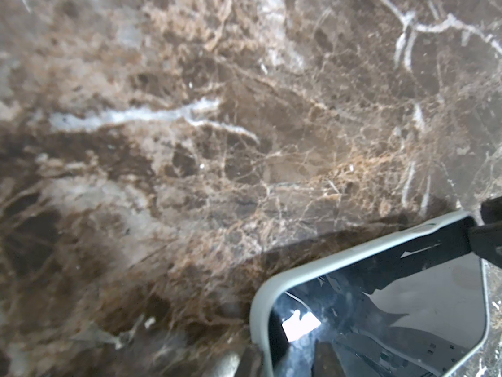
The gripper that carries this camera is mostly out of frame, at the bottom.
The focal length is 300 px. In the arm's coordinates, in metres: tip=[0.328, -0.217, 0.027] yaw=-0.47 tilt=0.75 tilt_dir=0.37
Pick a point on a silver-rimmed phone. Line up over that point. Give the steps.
Silver-rimmed phone: at (392, 299)
Where the gripper would land: (275, 355)
Gap right in the image: about 0.064 m
Gap up in the image: about 0.007 m
Image right, in the arm's axes = (cos(yaw), sin(yaw)) = (cos(-0.47), sin(-0.47)) = (0.892, -0.453)
Image up, in the arm's axes = (-sin(yaw), cos(yaw)) = (0.453, 0.892)
Move = gap right * image right + gap up * image up = 0.064 * (0.892, -0.453) + 0.007 * (0.453, 0.892) = (0.060, -0.023) m
Target = tip + move = (0.328, -0.217) + (0.060, -0.023) = (0.388, -0.240) m
Length of the move = sqrt(0.060^2 + (-0.023)^2) = 0.064 m
Lined up to begin with (within 0.02 m)? 0.064 >= 0.02, so no
